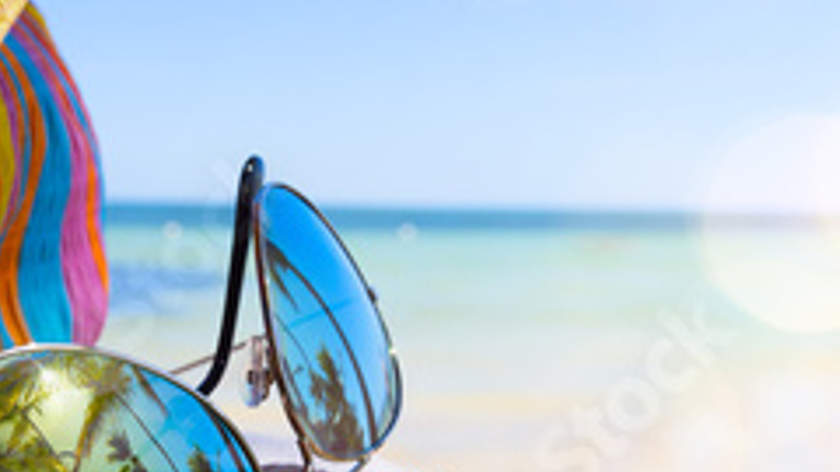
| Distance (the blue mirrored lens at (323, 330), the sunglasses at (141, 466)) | 70 millimetres. |
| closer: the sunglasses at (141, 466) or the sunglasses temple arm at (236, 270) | The sunglasses. |
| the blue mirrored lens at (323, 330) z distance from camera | 315 millimetres. |
